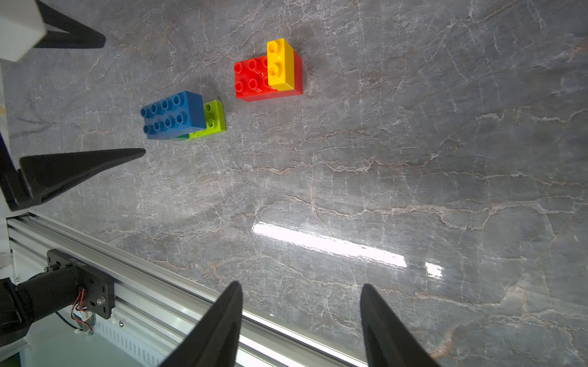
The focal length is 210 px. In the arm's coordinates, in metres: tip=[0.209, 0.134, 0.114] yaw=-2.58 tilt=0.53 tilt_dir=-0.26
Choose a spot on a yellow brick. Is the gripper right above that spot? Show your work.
Yellow brick: at (280, 52)
Going straight down, the gripper lands at: (342, 225)
Error right in the picture ≈ -0.044 m
Error up in the picture ≈ 0.136 m
Picture right, in the arm's axes = (cos(yaw), sin(yaw)) = (cos(-2.58), sin(-2.58)) = (-0.846, -0.533)
Picture up, in the arm's axes = (-sin(yaw), cos(yaw)) = (0.533, -0.846)
Move = error right × picture right + error up × picture up = -0.044 × (-0.846, -0.533) + 0.136 × (0.533, -0.846) = (0.110, -0.092) m
Goal = tip + move = (0.209, 0.134) + (0.110, -0.092) = (0.319, 0.042) m
Length of the move = √(0.110² + (-0.092)²) = 0.143 m
Lined up (within 0.02 m)? 0.143 ≥ 0.02, so no
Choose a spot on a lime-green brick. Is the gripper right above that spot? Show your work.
Lime-green brick: at (213, 107)
Going straight down, the gripper lands at: (342, 225)
Error right in the picture ≈ -0.140 m
Error up in the picture ≈ 0.110 m
Picture right, in the arm's axes = (cos(yaw), sin(yaw)) = (cos(-2.58), sin(-2.58)) = (-0.846, -0.533)
Picture up, in the arm's axes = (-sin(yaw), cos(yaw)) = (0.533, -0.846)
Move = error right × picture right + error up × picture up = -0.140 × (-0.846, -0.533) + 0.110 × (0.533, -0.846) = (0.177, -0.018) m
Goal = tip + move = (0.209, 0.134) + (0.177, -0.018) = (0.386, 0.116) m
Length of the move = √(0.177² + (-0.018)²) = 0.178 m
Lined up (within 0.02 m)? 0.178 ≥ 0.02, so no
